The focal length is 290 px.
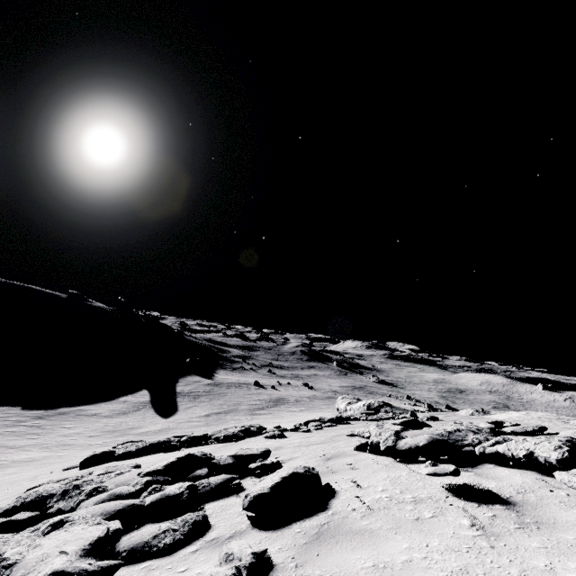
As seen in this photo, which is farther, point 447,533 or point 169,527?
point 169,527

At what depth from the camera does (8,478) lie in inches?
673

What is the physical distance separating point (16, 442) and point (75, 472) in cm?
2274

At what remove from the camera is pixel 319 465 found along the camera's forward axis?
6250mm

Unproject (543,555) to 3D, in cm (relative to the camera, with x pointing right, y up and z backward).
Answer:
(206, -216, -232)

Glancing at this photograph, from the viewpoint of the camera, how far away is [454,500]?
3.56 metres

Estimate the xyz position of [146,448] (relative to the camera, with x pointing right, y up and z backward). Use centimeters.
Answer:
(-627, -711, -1274)

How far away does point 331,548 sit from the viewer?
2738mm

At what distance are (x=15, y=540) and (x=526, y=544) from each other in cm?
562

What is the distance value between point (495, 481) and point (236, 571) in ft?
13.1

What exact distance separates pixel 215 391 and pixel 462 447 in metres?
54.8

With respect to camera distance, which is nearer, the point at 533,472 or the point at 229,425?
the point at 533,472

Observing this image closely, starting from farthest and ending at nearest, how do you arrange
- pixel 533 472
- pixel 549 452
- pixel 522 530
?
pixel 533 472
pixel 549 452
pixel 522 530

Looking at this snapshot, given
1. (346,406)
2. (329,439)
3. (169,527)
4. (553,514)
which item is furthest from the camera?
(346,406)

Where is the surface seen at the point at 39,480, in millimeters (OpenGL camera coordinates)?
(-10200, -7876, -11805)

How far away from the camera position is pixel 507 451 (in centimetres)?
477

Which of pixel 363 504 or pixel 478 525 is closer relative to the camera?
pixel 478 525

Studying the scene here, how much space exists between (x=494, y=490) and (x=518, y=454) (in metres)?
1.04

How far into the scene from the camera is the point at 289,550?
2.86m

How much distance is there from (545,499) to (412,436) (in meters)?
2.78

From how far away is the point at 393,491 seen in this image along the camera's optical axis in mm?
3982

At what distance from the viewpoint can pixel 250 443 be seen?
430 inches

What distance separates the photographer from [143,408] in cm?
4316
